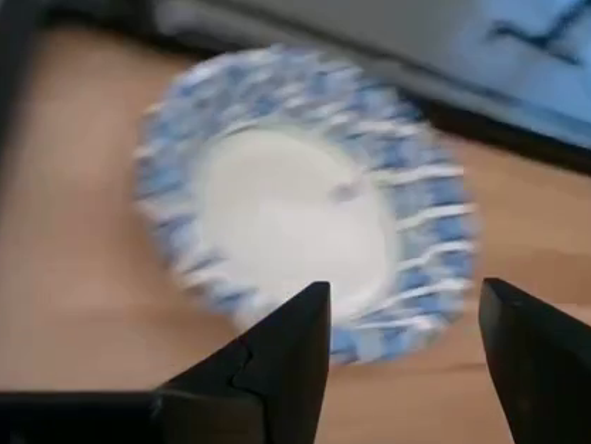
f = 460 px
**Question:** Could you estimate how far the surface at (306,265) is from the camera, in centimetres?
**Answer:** 25.2 cm

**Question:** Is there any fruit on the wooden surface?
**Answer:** No, there isn't.

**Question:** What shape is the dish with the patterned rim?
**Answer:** It is round.

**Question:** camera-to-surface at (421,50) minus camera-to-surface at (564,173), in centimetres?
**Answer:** 156.8 cm

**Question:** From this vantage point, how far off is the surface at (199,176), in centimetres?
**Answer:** 24.6 cm

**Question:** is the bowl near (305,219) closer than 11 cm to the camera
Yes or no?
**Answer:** No

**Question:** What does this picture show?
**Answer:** A blurry view past two black gripper fingers shows a blue and white patterned plate or shallow bowl on a wooden surface, with a dark-edged, shiny object behind it.

